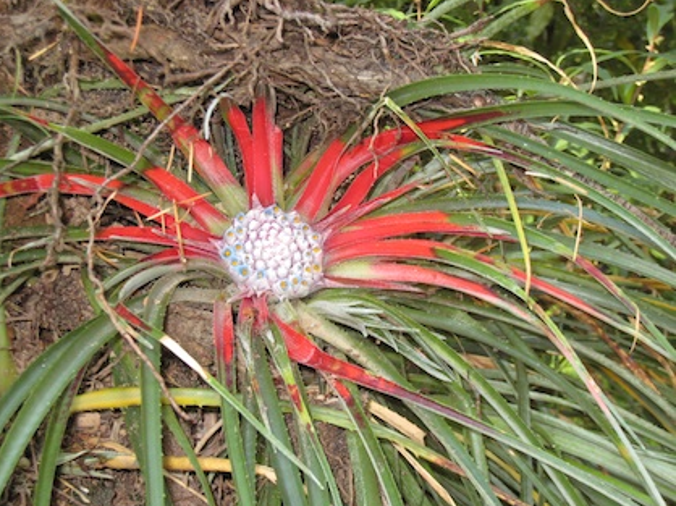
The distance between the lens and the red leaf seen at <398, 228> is 33 in.
